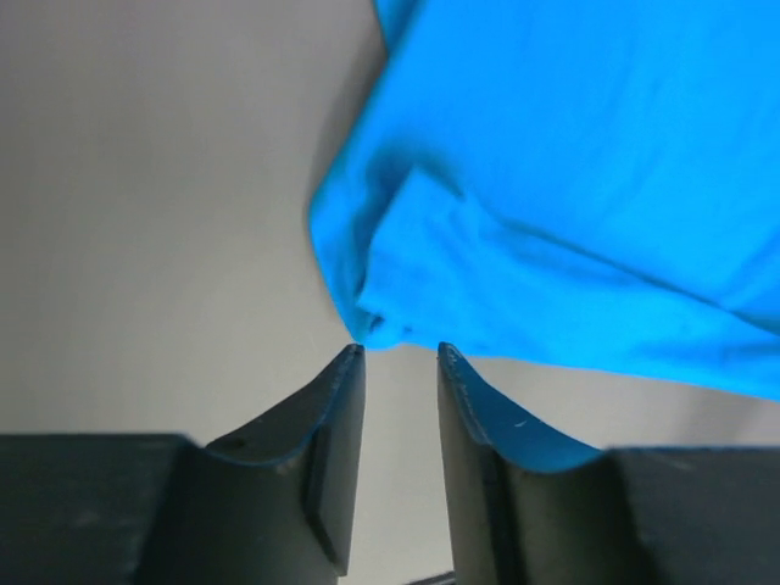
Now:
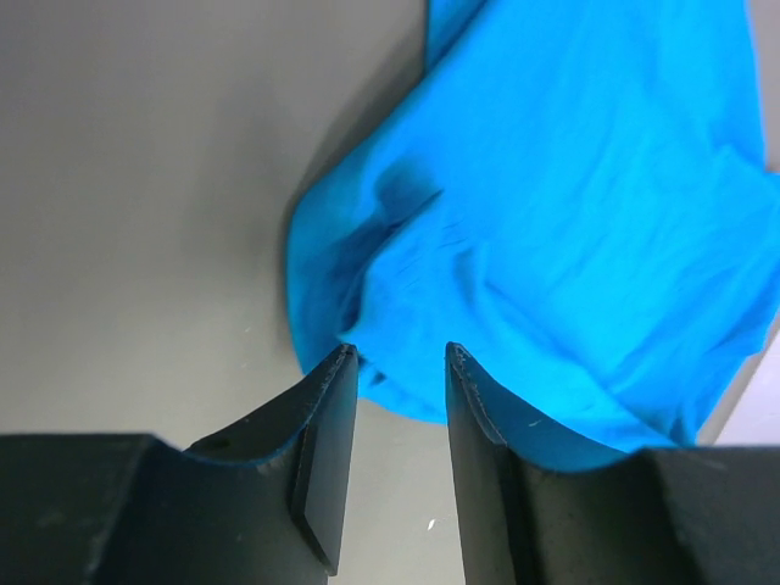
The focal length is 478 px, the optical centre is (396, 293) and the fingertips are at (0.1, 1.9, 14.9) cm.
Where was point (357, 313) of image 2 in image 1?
[363, 285]
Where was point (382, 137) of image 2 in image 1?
[358, 131]
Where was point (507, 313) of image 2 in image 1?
[545, 251]
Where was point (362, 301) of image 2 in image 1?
[367, 274]
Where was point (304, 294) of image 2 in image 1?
[334, 269]
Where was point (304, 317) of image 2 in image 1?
[339, 287]
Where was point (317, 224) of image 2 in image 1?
[325, 215]
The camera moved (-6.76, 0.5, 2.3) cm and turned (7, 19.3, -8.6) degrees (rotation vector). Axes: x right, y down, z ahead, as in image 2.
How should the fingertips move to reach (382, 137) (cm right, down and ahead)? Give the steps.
Match in image 1: (358, 131)
Lens distortion: small
Corrected for the turn = (358, 131) rotated by (-7, -19.3, 8.6) degrees = (212, 168)
Parallax in x = 212 - 382 = -170 px
Pixels from centre = 212 - 396 = -184 px
Depth = (focal length × move right - pixels from centre × move ahead) / parallax = (478 × (-6.76) - (-184) × 2.3) / (-170) = (-3231.28 - (-423.2)) / (-170) = -2808.08 / (-170) = 16.5 cm
Right of the camera = (x - centre x) × depth / focal length = (382 - 396) × 16.5 / 478 = -0.5 cm
Down from the camera = (y - centre y) × depth / focal length = (137 - 293) × 16.5 / 478 = -5.4 cm
From the fingertips = (right, down, depth) - fingertips = (-0.5, -5.4, 16.5) - (0.1, 1.9, 14.9) = (-0.6, -7.3, 1.6) cm
Between the fingers? no
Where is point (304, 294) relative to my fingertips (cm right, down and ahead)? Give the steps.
Match in image 1: (334, 269)
Lens distortion: small
Corrected for the turn = (334, 269) rotated by (-7, -19.3, 8.6) degrees = (156, 305)
Parallax in x = 156 - 304 = -148 px
Pixels from centre = 156 - 396 = -240 px
Depth = (focal length × move right - pixels from centre × move ahead) / parallax = (478 × (-6.76) - (-240) × 2.3) / (-148) = (-3231.28 - (-552)) / (-148) = -2679.28 / (-148) = 18.1 cm
Right of the camera = (x - centre x) × depth / focal length = (304 - 396) × 18.1 / 478 = -3.5 cm
Down from the camera = (y - centre y) × depth / focal length = (294 - 293) × 18.1 / 478 = 0.0 cm
From the fingertips = (right, down, depth) - fingertips = (-3.5, 0.0, 18.1) - (0.1, 1.9, 14.9) = (-3.6, -1.9, 3.2) cm
Between the fingers? no
